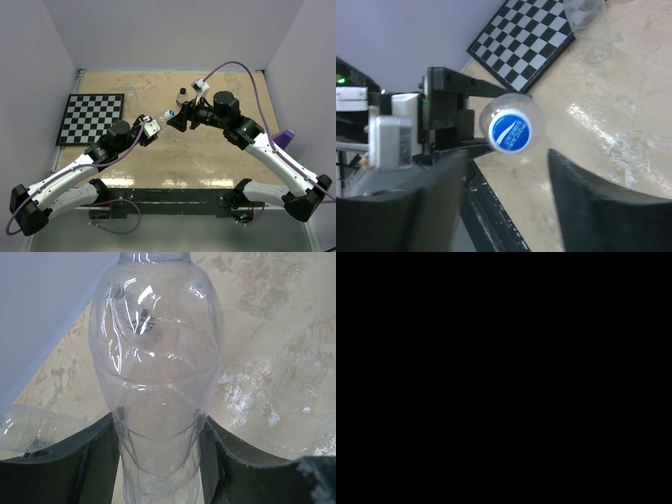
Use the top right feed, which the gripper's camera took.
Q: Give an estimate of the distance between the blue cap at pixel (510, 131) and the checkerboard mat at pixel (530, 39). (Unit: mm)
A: 499 mm.
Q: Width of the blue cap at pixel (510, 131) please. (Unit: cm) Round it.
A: 3 cm.
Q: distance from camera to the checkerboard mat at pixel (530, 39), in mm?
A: 561 mm.
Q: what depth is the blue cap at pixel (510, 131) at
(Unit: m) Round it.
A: 0.13 m.
